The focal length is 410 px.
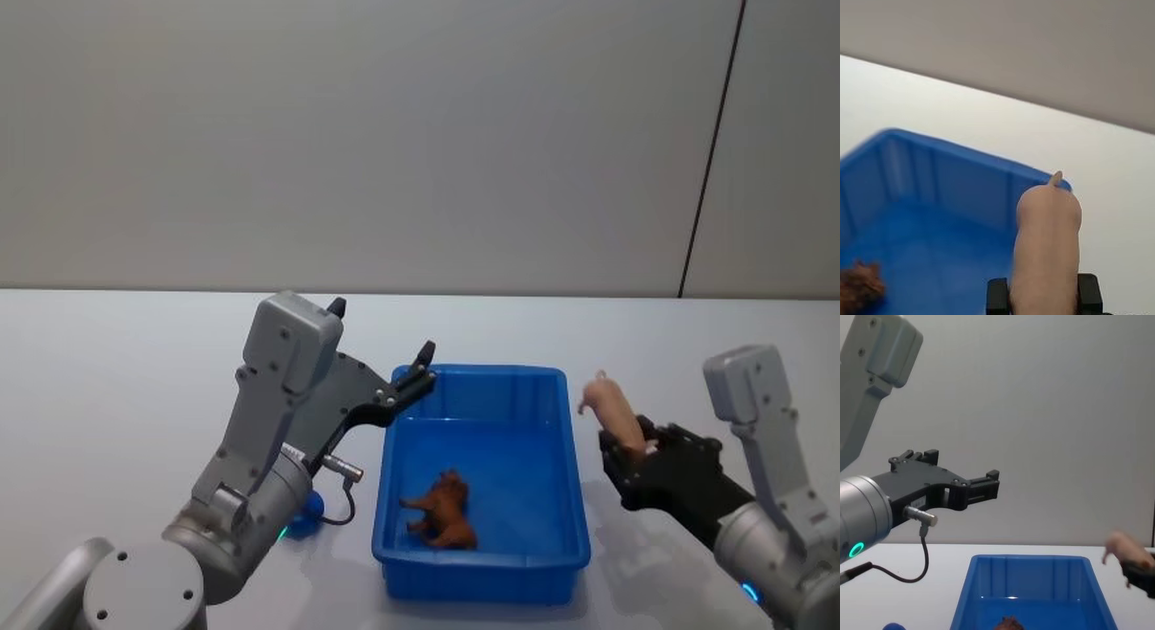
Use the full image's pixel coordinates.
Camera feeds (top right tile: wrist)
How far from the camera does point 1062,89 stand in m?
0.532

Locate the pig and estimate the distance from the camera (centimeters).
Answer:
(1047, 259), 16.3 centimeters

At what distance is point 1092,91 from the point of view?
51.3 cm

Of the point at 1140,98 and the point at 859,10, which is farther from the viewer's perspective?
the point at 859,10

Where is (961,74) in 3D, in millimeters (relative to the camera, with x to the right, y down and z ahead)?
(-49, -116, 594)

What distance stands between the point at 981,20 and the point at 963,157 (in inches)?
10.38

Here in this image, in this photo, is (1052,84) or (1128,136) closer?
(1128,136)

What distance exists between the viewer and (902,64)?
2.083ft

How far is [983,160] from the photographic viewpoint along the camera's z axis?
1.095 feet

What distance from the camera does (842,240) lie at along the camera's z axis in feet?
1.123

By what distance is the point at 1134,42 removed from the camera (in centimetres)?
45.8

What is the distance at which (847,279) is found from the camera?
28.7cm

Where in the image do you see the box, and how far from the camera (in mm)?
(896,185), 389 mm

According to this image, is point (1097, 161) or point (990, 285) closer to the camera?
point (990, 285)

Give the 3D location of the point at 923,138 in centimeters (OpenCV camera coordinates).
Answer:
(-6.2, -1.5, 35.6)

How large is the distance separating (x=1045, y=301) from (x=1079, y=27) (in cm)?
39.3

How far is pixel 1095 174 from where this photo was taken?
431 mm

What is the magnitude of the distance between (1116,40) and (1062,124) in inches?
4.54

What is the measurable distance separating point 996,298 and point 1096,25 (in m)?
0.389
